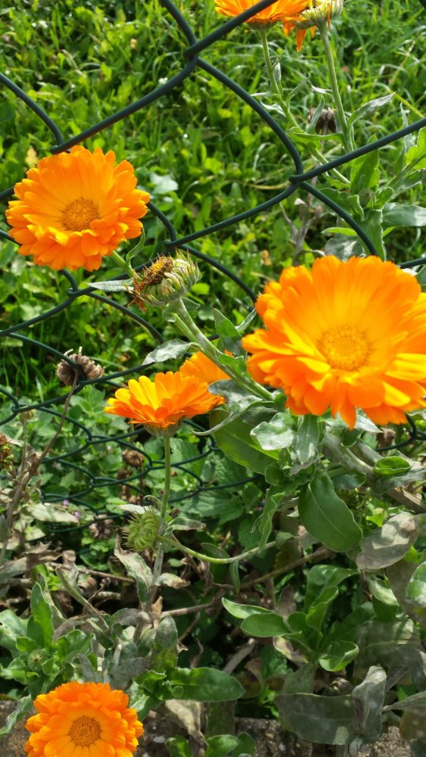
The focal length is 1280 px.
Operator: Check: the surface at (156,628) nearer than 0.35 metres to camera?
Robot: No
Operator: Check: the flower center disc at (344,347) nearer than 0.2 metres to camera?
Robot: No
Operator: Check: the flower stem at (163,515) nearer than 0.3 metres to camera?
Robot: No
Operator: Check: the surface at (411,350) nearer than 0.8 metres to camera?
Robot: Yes
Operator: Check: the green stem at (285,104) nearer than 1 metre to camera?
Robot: Yes
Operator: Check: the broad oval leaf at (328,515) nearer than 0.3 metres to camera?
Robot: No
